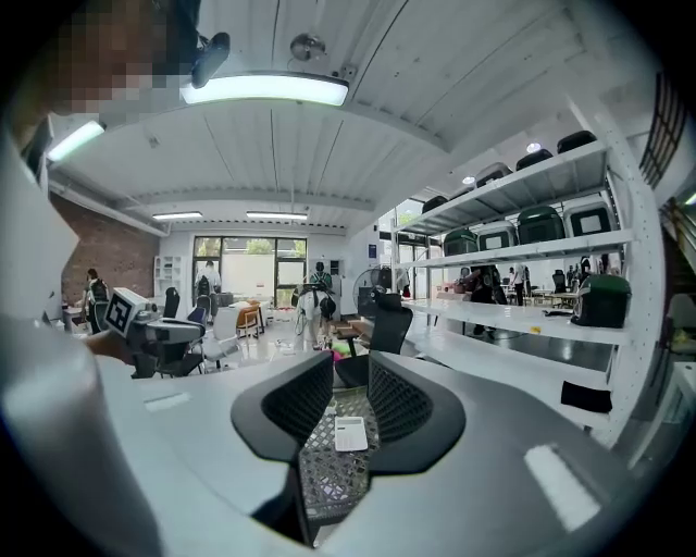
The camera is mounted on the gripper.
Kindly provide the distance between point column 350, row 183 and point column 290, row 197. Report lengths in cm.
Straight line: 112.0 cm.

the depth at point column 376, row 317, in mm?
Maybe 1773 mm.

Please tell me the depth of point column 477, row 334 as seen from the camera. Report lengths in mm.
It's roughly 2253 mm from the lens.

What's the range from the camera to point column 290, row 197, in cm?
Its depth is about 275.7 cm.

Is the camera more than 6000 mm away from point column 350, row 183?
no

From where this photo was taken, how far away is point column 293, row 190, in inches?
Maybe 98.0 in.

